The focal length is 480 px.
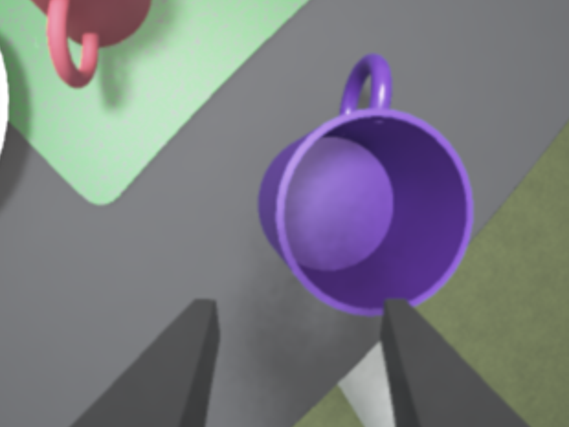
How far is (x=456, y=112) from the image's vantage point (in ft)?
1.015

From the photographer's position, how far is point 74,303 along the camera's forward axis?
0.284 meters

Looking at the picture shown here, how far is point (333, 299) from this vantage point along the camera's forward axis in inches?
7.87

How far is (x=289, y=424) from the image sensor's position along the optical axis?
0.307 m

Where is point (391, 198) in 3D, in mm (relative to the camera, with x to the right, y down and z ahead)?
(69, -9, 303)

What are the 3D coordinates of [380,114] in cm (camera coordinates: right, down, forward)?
(4.1, -4.2, 19.8)

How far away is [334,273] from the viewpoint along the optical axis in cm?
28.7

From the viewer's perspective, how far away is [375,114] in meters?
0.198

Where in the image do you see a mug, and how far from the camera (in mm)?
(368,202), 301 mm

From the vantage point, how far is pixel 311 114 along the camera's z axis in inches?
11.67

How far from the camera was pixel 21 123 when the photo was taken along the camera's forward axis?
0.270 metres
